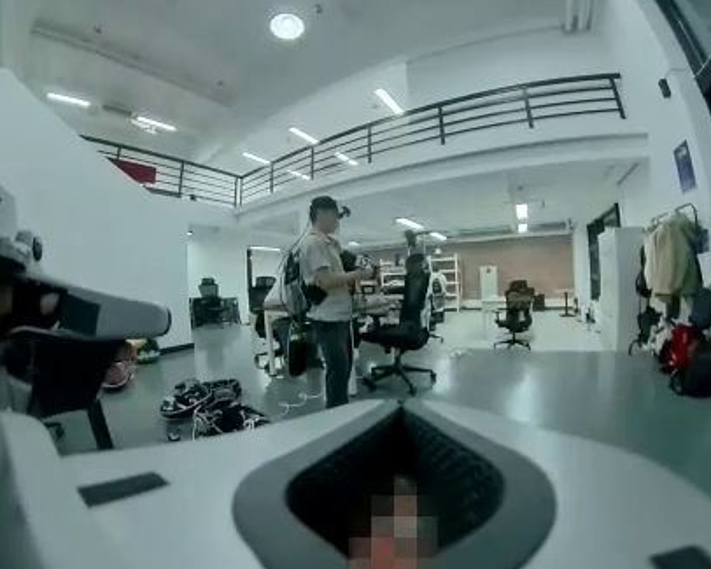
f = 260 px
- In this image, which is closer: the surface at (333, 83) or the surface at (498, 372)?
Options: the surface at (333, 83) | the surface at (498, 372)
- the surface at (498, 372)
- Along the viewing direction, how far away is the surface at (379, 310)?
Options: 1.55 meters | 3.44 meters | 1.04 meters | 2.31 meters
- 2.31 meters
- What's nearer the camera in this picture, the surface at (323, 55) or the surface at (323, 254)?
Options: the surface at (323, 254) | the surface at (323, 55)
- the surface at (323, 254)
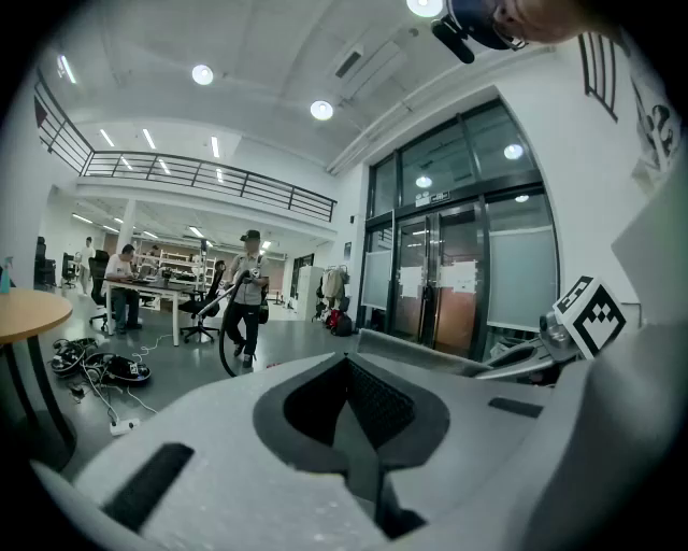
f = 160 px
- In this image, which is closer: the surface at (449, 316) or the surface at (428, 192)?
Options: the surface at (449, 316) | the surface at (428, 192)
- the surface at (449, 316)
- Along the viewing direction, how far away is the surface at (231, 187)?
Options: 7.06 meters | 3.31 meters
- 3.31 meters
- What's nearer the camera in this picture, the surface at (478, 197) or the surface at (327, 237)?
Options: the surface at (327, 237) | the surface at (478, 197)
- the surface at (478, 197)
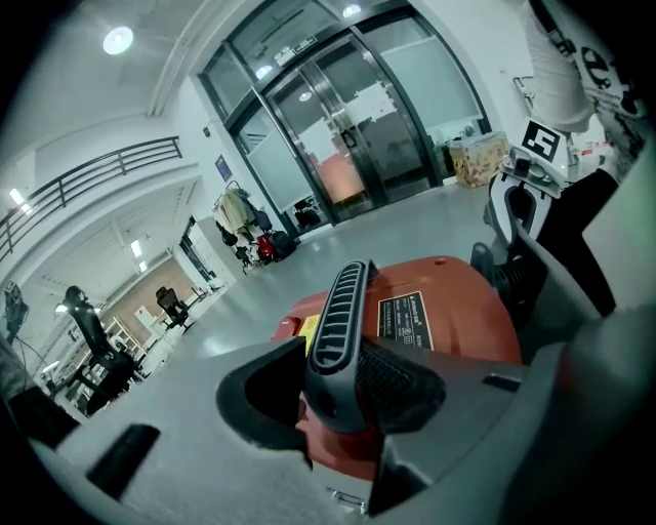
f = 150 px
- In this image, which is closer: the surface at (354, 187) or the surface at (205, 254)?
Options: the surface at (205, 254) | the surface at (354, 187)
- the surface at (354, 187)
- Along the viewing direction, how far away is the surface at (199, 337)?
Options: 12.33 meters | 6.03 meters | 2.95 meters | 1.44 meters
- 1.44 meters
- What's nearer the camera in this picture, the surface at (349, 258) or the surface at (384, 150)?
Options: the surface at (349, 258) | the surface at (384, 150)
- the surface at (349, 258)
